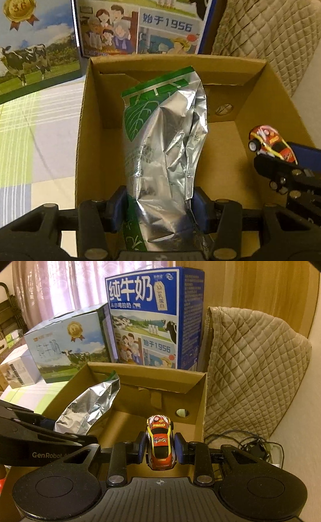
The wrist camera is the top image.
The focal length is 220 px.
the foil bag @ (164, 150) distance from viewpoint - 14 cm.
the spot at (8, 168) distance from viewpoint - 26 cm.
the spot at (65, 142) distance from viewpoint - 30 cm.
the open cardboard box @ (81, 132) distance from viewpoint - 17 cm.
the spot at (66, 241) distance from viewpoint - 22 cm.
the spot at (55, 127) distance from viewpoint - 31 cm.
